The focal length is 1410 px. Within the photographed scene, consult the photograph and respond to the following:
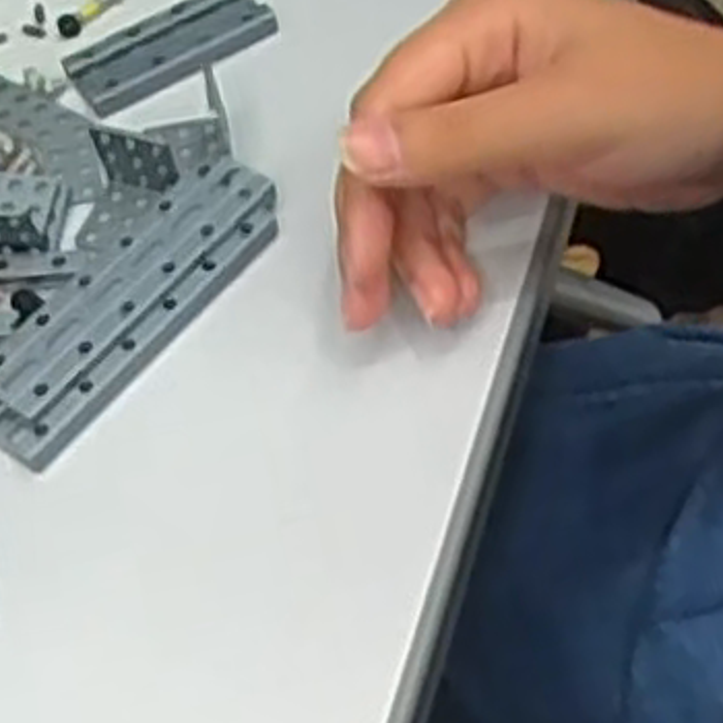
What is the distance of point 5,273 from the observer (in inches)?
15.82

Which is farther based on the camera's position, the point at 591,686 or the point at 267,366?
the point at 591,686

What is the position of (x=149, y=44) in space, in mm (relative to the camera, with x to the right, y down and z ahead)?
(-65, -98, 444)

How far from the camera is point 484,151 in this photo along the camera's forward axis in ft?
1.128

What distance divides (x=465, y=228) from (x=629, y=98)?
0.068 m

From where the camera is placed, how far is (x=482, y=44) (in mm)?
352

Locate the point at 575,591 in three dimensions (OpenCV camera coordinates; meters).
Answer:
(0.077, 0.084, 0.507)

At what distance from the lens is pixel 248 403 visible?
384 mm

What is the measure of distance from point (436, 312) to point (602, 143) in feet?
0.202

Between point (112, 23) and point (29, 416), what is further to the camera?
point (112, 23)

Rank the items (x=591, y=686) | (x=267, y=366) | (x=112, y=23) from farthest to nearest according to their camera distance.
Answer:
(x=591, y=686)
(x=112, y=23)
(x=267, y=366)

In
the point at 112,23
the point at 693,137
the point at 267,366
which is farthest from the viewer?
the point at 112,23

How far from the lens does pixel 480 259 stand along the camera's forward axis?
0.395 metres

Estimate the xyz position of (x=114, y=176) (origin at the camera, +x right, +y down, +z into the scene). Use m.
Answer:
(-0.071, -0.054, 0.419)

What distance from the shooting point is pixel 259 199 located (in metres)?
0.403

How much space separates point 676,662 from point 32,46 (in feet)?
0.964

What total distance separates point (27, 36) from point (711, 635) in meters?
0.300

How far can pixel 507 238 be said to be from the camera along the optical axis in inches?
15.72

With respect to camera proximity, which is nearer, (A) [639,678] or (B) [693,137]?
(B) [693,137]

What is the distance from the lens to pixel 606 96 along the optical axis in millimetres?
344

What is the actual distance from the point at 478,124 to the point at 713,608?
0.220 meters

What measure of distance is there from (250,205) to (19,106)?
3.50 inches

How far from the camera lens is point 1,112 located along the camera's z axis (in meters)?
0.441
